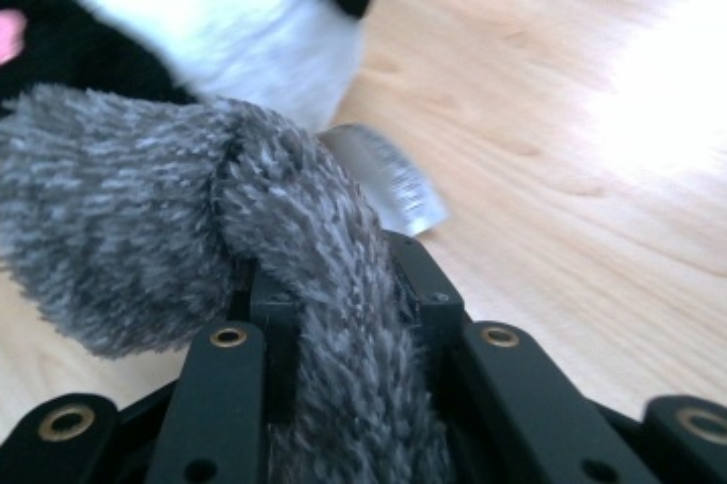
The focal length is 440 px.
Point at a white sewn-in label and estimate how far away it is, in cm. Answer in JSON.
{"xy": [384, 176], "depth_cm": 19.4}
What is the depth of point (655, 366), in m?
0.172
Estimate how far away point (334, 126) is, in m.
0.226
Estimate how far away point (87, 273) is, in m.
0.093
